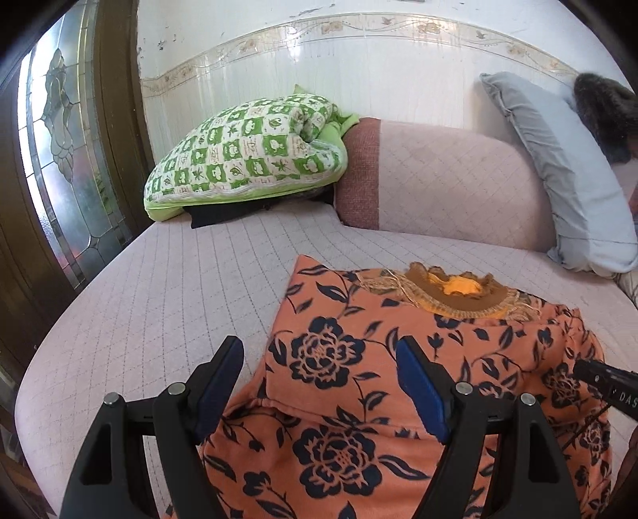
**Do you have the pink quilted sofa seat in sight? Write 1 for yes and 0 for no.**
1

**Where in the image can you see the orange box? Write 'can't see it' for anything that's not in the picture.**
can't see it

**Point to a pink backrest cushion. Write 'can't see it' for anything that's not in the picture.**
(438, 179)

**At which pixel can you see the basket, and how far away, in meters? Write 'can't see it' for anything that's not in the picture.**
can't see it

